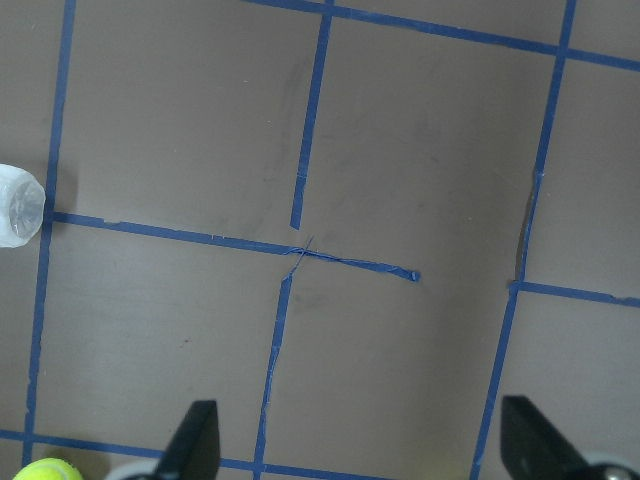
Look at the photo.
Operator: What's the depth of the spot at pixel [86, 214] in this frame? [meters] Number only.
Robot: 0.463
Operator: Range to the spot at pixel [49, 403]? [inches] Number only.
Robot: 19.1
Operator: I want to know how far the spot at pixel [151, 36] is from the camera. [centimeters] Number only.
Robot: 44.4
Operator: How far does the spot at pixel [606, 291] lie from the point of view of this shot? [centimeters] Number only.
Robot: 49.2
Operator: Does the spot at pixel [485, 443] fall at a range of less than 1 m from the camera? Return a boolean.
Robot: true
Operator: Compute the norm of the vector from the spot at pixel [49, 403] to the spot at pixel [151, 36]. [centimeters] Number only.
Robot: 39.0
